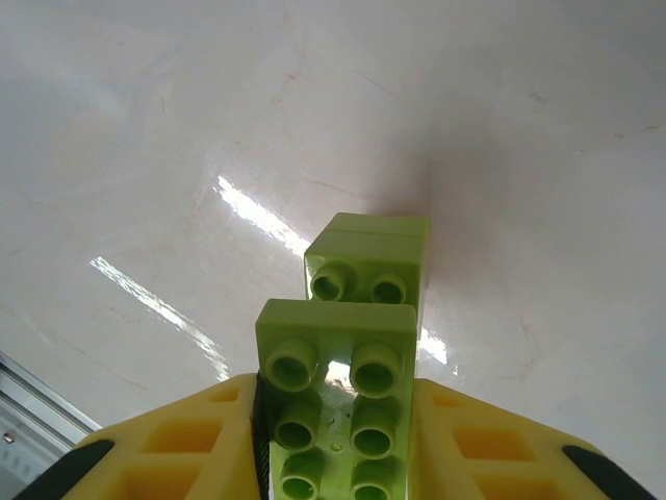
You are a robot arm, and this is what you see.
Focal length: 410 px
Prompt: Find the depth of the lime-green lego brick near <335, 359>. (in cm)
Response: 8.0 cm.

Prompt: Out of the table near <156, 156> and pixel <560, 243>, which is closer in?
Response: pixel <560, 243>

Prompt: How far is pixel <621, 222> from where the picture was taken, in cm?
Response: Roughly 15.6 cm.

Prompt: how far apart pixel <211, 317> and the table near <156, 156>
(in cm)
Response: My estimate is 9.0 cm.

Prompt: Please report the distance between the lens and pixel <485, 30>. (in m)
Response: Roughly 0.145 m.

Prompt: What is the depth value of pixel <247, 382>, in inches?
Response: About 3.3 in.

